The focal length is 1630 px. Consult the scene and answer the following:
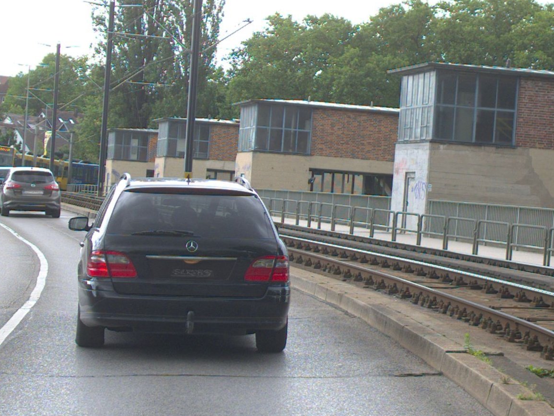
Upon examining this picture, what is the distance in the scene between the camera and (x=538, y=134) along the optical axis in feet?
173

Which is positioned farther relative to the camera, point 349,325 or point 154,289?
point 349,325

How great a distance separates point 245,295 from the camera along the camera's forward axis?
12576 millimetres

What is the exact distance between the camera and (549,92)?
52.8 meters

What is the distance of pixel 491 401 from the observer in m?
11.1

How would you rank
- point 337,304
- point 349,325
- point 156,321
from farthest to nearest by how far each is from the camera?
1. point 337,304
2. point 349,325
3. point 156,321

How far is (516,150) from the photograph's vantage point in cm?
5259

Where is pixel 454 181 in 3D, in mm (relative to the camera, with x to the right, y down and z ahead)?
(5643, -850, 52151)

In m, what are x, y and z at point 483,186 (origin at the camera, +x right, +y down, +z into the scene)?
(6.61, -0.67, 52.37)

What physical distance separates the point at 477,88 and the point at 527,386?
44009mm

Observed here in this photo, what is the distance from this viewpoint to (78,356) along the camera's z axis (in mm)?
12990

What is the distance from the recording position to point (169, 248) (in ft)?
40.8

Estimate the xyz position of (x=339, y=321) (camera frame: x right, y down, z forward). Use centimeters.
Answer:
(63, 114, 1659)

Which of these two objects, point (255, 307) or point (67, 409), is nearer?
point (67, 409)

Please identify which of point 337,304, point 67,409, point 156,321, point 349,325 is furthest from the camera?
point 337,304

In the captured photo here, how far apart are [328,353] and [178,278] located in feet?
6.52

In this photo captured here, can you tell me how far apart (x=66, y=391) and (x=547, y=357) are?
15.2 ft

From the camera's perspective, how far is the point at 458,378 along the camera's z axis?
12434 millimetres

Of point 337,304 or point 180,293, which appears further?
point 337,304

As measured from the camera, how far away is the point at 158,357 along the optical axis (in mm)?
13242

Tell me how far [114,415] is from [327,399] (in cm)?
167

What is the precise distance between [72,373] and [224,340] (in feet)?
4.00

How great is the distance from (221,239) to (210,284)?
355 millimetres
